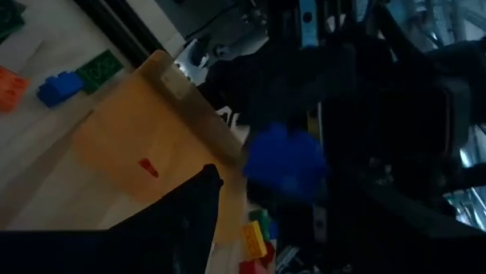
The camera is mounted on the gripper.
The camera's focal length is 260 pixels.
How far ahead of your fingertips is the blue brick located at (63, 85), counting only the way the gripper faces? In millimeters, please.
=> 183 millimeters
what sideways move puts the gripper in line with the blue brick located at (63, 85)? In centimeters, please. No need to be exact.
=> Left: 22 centimeters
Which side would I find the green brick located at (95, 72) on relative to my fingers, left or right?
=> Left
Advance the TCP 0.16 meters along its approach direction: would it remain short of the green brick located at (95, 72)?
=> Yes
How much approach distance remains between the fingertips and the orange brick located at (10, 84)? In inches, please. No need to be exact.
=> 6 inches
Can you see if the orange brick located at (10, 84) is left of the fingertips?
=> Yes
